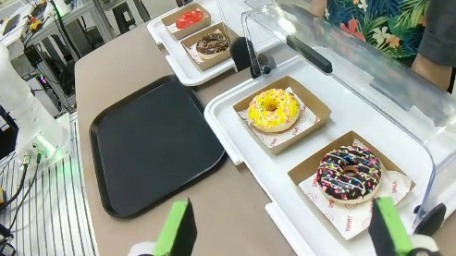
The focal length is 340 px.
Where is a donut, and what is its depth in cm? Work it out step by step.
Location: (350, 170)
Edge pixels: (316, 175), (380, 175)
Size in pixels = 380 - 316 = 64 px
Real size: about 8.6 cm
Depth = focal length * real size / size in pixels = 340 * 8.6 / 64 = 45.7 cm
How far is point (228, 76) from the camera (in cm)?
74.1
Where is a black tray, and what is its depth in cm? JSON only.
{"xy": [153, 140], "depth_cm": 65.2}
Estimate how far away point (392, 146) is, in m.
0.480
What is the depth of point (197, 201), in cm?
53.7
